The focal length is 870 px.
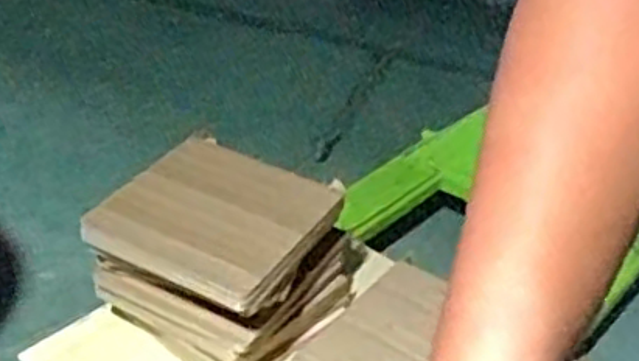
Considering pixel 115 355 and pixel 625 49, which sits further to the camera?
pixel 115 355

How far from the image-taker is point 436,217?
2.526 metres

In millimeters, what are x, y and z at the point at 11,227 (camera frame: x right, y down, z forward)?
(-794, 120, 2169)

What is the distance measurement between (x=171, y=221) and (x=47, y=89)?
1.319 m

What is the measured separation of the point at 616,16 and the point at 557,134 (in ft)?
0.183

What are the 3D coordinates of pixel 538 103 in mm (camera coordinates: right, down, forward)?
(94, -32, 393)

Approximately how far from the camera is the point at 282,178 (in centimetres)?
178.0

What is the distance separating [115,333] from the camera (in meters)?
1.751

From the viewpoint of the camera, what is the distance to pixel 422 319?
5.239ft

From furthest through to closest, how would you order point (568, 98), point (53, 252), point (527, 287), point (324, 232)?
point (53, 252) > point (324, 232) > point (568, 98) > point (527, 287)

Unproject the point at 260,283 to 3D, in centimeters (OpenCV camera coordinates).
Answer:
(-10.1, 17.7, 146.9)

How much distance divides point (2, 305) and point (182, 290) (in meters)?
0.751

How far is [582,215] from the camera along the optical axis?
0.365 meters

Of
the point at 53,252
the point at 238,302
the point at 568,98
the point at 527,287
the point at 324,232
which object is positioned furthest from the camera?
the point at 53,252

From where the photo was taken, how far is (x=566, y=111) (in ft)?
1.259

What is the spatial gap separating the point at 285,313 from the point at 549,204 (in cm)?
133.9

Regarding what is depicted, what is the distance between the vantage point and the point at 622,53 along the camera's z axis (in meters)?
0.385

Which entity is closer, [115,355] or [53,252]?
[115,355]

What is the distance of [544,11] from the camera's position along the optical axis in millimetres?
410

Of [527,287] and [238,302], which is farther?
[238,302]

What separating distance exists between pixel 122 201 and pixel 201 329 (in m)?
0.275

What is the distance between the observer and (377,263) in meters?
2.191

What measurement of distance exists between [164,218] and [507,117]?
1.208m
